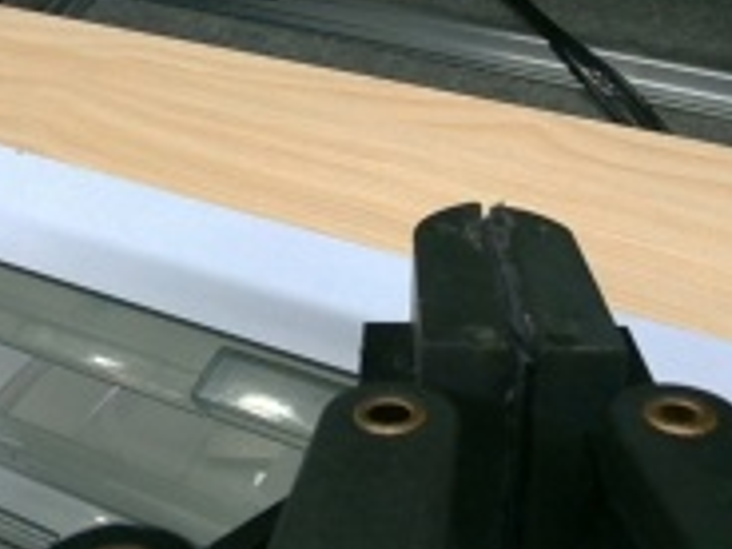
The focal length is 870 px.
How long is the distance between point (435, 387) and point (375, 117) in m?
0.316

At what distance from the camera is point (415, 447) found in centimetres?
7.0

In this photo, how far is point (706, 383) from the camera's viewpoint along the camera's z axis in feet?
0.878

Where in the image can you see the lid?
(25, 348)

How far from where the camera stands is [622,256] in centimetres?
32.4

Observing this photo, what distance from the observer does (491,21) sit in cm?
130.8

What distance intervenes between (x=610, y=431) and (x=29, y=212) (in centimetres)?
34.1

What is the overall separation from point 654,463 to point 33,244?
33.4 cm

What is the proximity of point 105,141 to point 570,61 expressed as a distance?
3.068ft

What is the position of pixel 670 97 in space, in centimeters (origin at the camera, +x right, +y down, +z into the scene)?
(41.9, -24.3, 115.5)

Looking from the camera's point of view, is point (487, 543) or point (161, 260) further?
point (161, 260)

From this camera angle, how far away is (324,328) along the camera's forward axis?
1.018 feet

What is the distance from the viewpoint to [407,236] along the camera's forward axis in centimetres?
34.9

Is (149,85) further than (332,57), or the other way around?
(332,57)

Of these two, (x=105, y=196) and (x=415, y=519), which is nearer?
(x=415, y=519)

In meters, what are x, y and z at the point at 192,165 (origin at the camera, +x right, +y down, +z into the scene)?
(-0.078, -0.050, 0.395)

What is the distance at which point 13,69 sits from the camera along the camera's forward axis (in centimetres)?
45.8

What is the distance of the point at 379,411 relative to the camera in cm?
7.6
